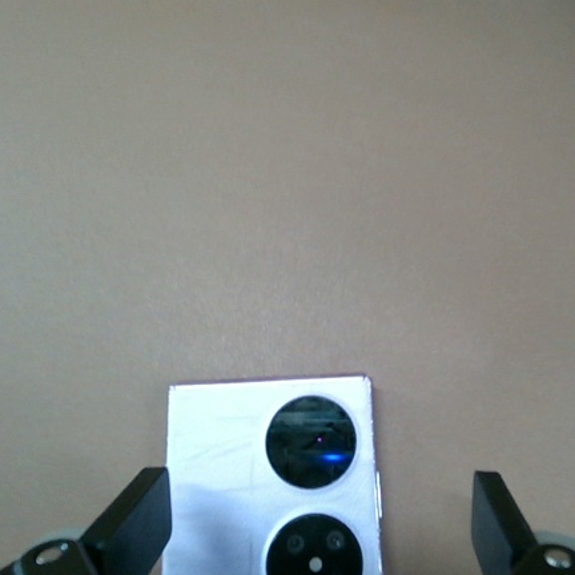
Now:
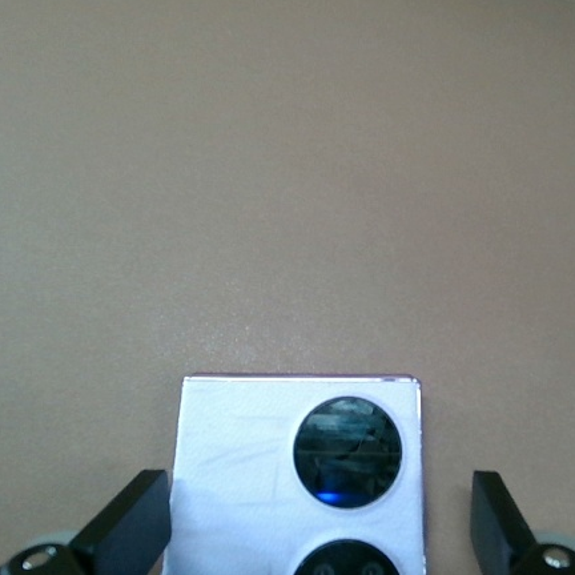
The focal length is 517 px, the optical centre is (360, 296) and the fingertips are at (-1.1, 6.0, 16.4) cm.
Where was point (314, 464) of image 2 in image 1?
[283, 454]
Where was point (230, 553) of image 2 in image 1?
[218, 530]
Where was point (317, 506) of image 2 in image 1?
[287, 488]
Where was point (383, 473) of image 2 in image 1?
[341, 458]
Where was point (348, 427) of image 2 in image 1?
[310, 422]
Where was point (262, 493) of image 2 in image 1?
[241, 480]
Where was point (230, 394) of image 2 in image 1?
[211, 399]
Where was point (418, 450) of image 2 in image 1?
[370, 437]
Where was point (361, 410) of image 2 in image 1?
[321, 407]
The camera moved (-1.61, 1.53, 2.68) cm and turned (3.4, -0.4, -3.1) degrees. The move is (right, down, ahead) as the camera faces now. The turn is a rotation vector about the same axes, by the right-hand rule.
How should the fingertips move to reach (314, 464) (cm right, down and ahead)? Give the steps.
In image 1: (283, 454)
Lens distortion: small
Without the rotation = (283, 454) rotated by (-3.4, 0.4, 3.1) degrees = (276, 484)
Disparity in x = 276 - 314 = -38 px
Pixels from centre = 276 - 360 = -84 px
Depth = (focal length * move right - pixels from centre * move ahead) / disparity = (517 * (-1.61) - (-84) * 2.68) / (-38) = (-832.37 - (-225.12)) / (-38) = -607.25 / (-38) = 16.0 cm
Right of the camera = (x - centre x) * depth / focal length = (314 - 360) * 16.0 / 517 = -1.4 cm
Down from the camera = (y - centre y) * depth / focal length = (464 - 296) * 16.0 / 517 = 5.2 cm
From the fingertips = (right, down, depth) - fingertips = (-1.4, 5.2, 16.0) - (-1.1, 6.0, 16.4) = (-0.3, -0.8, -0.4) cm
Would the fingertips close on that exact spot? yes
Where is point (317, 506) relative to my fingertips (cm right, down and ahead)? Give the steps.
In image 1: (287, 488)
Lens distortion: small
Without the rotation = (287, 488) rotated by (-3.4, 0.4, 3.1) degrees = (278, 519)
Disparity in x = 278 - 317 = -39 px
Pixels from centre = 278 - 360 = -82 px
Depth = (focal length * move right - pixels from centre * move ahead) / disparity = (517 * (-1.61) - (-82) * 2.68) / (-39) = (-832.37 - (-219.76)) / (-39) = -612.61 / (-39) = 15.7 cm
Right of the camera = (x - centre x) * depth / focal length = (317 - 360) * 15.7 / 517 = -1.3 cm
Down from the camera = (y - centre y) * depth / focal length = (506 - 296) * 15.7 / 517 = 6.4 cm
From the fingertips = (right, down, depth) - fingertips = (-1.3, 6.4, 15.7) - (-1.1, 6.0, 16.4) = (-0.2, 0.4, -0.7) cm
Would the fingertips close on that exact spot? yes
